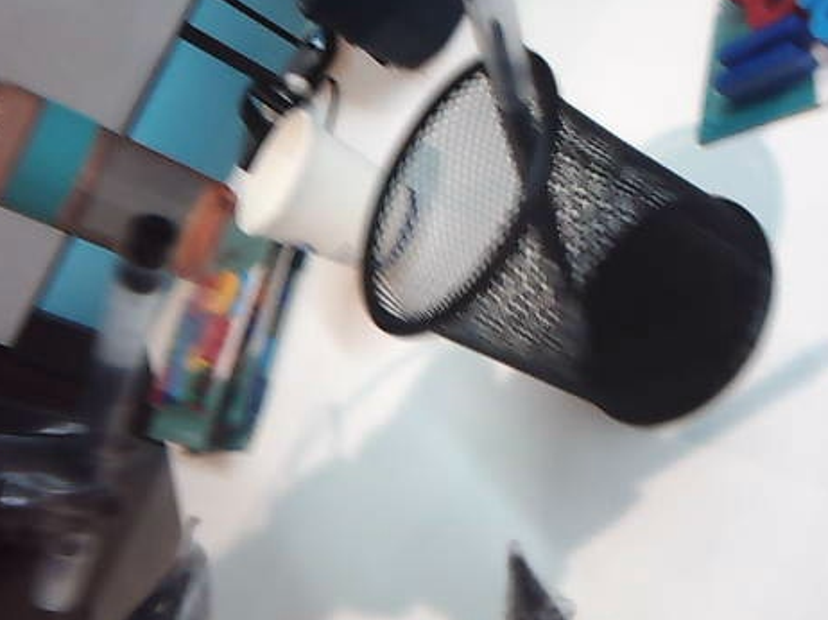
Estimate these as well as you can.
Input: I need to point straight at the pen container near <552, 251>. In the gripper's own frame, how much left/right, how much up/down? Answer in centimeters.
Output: 3.9 right, 3.0 down
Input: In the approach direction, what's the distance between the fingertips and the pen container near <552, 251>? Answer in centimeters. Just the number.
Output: 12.0
